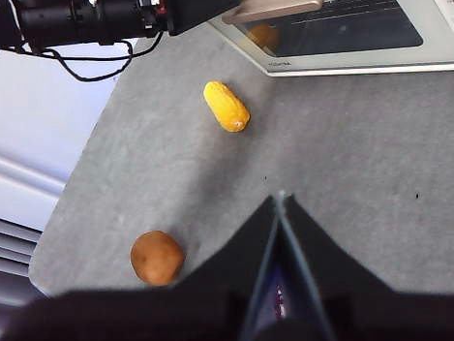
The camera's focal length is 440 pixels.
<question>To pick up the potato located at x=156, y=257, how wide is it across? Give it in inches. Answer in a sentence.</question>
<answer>I'd put it at 2.8 inches.</answer>
